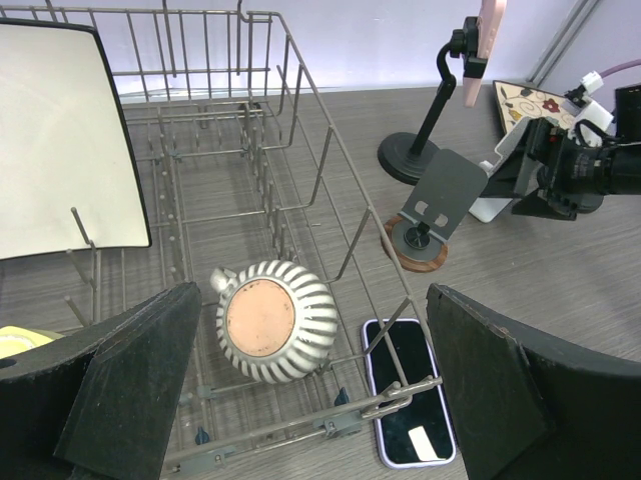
Question: Find the depth of the spot at (x=621, y=114). Report lengths in millimeters.
Answer: about 405 mm

Question: Depth of the spot at (x=52, y=51) from the viewer, in millimeters?
Answer: about 266 mm

Question: If you measured straight from the spot at (x=209, y=157) to the spot at (x=146, y=417) with a ruler, what would you get, in millimeters?
Answer: about 497 mm

Question: Work out how far the spot at (x=606, y=316) is from the camera's viewpoint. Report lengths in millimeters.
Answer: about 525 mm

